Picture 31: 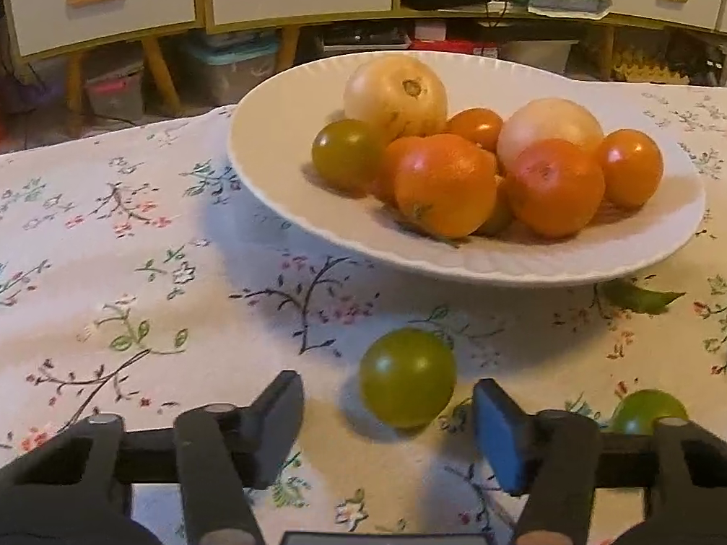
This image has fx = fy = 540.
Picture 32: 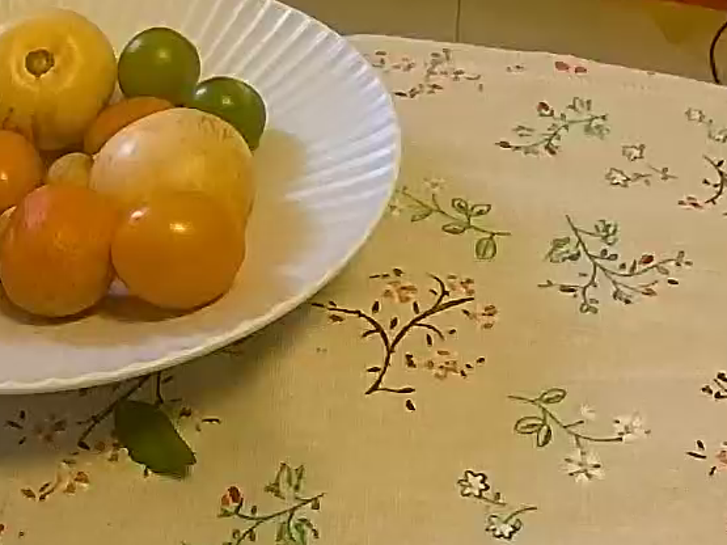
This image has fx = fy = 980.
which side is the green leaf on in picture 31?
right

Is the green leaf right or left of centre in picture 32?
left

